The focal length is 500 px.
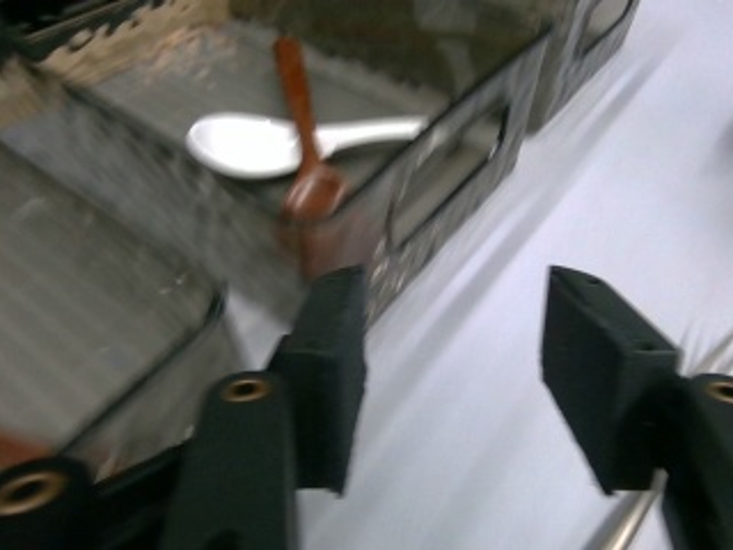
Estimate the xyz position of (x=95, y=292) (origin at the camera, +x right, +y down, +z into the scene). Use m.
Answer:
(-0.114, 0.007, 0.219)

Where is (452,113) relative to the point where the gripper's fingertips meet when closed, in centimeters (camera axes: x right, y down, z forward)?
(0.9, -6.1, 5.5)

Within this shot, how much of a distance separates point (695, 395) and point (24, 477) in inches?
3.26

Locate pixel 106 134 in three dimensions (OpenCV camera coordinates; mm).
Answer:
(-90, -49, 181)

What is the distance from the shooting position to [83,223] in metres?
0.24

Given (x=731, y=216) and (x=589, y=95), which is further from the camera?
(x=589, y=95)

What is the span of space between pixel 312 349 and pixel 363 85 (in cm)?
25.9

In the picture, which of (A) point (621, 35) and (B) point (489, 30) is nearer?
(B) point (489, 30)

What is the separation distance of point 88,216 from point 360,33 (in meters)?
0.17

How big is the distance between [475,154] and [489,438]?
0.16m

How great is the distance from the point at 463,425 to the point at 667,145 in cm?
21.3

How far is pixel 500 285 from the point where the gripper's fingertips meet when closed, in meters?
0.11

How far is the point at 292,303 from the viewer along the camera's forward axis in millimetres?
183

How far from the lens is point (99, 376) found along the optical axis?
194 millimetres

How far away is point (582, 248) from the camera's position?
22.6 cm

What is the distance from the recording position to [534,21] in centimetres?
22.2

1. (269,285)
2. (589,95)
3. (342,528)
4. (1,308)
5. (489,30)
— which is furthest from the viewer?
(589,95)

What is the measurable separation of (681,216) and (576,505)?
160 mm

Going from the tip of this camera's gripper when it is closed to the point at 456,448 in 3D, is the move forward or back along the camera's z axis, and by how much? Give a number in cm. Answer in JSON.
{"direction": "forward", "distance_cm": 6.1}

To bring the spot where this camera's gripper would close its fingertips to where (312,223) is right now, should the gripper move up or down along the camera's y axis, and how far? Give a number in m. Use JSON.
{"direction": "up", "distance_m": 0.020}

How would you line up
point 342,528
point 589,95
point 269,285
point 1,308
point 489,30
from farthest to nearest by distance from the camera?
point 589,95 → point 489,30 → point 1,308 → point 269,285 → point 342,528

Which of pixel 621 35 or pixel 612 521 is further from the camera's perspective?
pixel 621 35

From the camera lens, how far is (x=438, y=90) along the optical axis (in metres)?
0.28

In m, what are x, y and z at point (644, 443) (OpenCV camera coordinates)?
(0.041, 0.025, 0.070)

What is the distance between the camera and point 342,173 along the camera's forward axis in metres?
0.26

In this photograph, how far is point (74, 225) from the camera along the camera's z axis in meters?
0.24

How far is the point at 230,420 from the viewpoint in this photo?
6.5 centimetres
